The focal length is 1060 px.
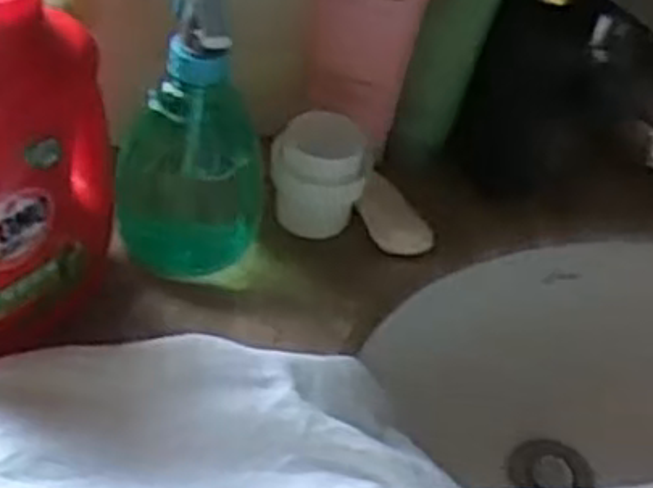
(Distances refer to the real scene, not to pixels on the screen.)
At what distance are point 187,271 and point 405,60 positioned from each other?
0.187 metres

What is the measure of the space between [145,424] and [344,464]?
0.101m

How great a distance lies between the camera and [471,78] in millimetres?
670

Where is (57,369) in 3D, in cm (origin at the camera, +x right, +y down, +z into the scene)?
(-13.3, 6.2, 52.1)

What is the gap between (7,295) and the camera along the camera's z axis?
21.01 inches

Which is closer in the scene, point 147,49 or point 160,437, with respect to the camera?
point 160,437

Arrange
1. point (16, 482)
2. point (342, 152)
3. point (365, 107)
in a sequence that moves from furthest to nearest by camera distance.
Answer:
1. point (365, 107)
2. point (342, 152)
3. point (16, 482)

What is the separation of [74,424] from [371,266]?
0.708 ft

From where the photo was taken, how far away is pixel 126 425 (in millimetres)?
520

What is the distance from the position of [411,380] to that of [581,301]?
13.0 cm

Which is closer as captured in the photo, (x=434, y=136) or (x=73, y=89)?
(x=73, y=89)

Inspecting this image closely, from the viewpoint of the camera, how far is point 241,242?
0.632 meters

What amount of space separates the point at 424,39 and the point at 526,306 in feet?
0.680

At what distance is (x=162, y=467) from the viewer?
0.511 m

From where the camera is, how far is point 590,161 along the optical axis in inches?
28.04

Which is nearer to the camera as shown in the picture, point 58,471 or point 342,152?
point 58,471

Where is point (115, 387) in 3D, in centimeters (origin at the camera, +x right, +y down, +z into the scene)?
(-10.5, 7.1, 52.6)

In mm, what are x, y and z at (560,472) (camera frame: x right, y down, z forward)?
(166, 163, 772)

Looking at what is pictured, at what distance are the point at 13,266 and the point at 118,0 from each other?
0.668 feet

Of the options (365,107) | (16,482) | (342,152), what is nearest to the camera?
(16,482)

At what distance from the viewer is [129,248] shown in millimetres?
621

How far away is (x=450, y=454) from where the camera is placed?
798 mm

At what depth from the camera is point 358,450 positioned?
53.9cm
